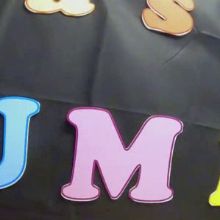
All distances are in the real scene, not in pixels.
### Between pixel [108, 151] and pixel [74, 110], how far is it? A rough figure will do.
Approximately 16 centimetres.

### From where this photo was taken, how far away is pixel [177, 166]? A rough figure will do.
Approximately 71 centimetres.

### Depth to pixel [74, 110], please. A rough figure will do.
Approximately 66 centimetres.

### For this image, is pixel [110, 199] less than 40 centimetres away from the camera? Write 1 for yes and 0 for no.
0

### Report the point-to-point distance between pixel [177, 166] and pixel [25, 174]. A rough figure will do.
Approximately 46 centimetres.

### How much distance separates the camera from pixel [78, 88]? A rough figure will do.
Approximately 68 centimetres.

### Work out how far pixel [71, 95] is from pixel [78, 88]. A rough figure will do.
Approximately 3 centimetres.

